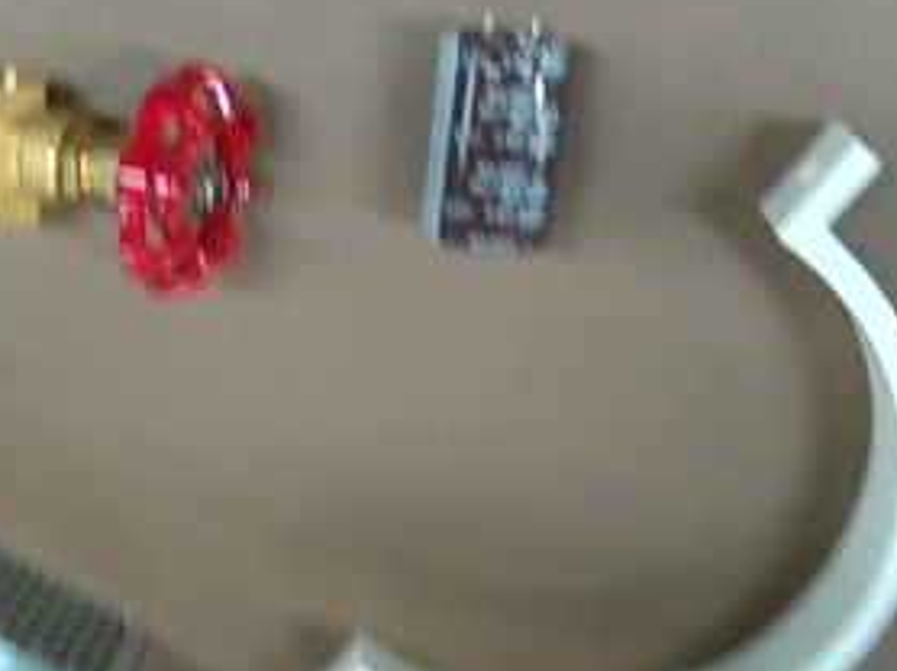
(1) Which way would you flick the dark electrolytic capacitor, left or right from the camera's view, to widen its gap to the red handwheel?
Solution: Right
(2) If someone who confuses left with right were asked to point at the object on the left here, which would they point at, the red handwheel or the dark electrolytic capacitor?
Solution: The dark electrolytic capacitor
(3) If the camera pans right, does the brass valve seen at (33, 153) leave the frame later or earlier than whatever is at the centre right now?
Solution: Earlier
